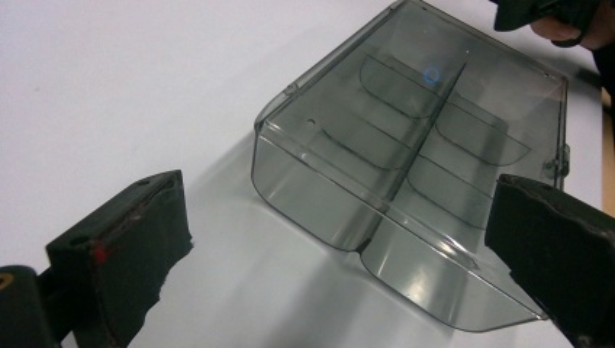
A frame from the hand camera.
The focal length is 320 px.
Operator: Is the spot at pixel (x=232, y=309) or is the spot at pixel (x=373, y=137) the farther one from the camera? Tell me briefly.
Robot: Farther: the spot at pixel (x=373, y=137)
Operator: Assess if the spot at pixel (x=280, y=226) is at a larger distance from the camera than the spot at pixel (x=379, y=173). Reply YES or NO.
Robot: NO
Operator: Range to the spot at pixel (x=235, y=148)? Tell me briefly.
Robot: About 6.7 inches.
Operator: farther from camera: the spot at pixel (x=363, y=58) than the spot at pixel (x=195, y=203)? Reply YES or NO.
Robot: YES
Operator: Estimate, in the real 3D scene, the distance from the spot at pixel (x=379, y=173) to the spot at pixel (x=363, y=58). Tell me briefly.
Robot: Best guess: 4.0 inches.
